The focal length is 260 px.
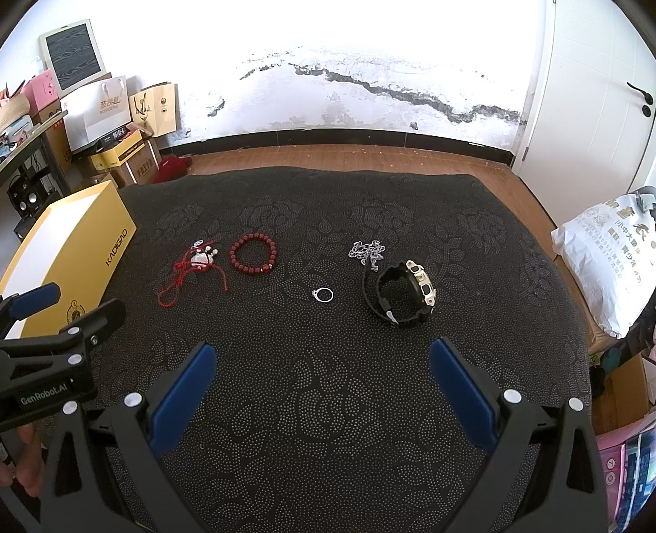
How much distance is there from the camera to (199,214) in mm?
378

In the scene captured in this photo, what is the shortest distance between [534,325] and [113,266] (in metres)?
0.59

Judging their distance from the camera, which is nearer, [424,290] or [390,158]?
[424,290]

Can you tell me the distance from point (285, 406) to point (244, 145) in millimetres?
1660

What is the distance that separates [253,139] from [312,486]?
5.600 ft

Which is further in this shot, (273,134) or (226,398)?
(273,134)

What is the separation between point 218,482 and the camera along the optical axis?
0.15m

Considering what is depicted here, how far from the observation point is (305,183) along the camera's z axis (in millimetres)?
419

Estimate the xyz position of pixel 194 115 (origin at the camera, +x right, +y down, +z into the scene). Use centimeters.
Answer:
(-84.9, -97.1, 131.6)

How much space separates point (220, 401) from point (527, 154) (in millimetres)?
1887

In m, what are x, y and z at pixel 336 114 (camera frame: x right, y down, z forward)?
(0.051, -0.892, 1.348)

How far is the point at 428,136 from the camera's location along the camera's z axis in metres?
1.39

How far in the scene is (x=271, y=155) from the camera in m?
1.44

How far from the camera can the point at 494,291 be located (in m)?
0.28

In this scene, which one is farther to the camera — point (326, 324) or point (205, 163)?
point (205, 163)

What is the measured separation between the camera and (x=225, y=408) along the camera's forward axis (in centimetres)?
20.0

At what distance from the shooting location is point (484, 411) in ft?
0.20
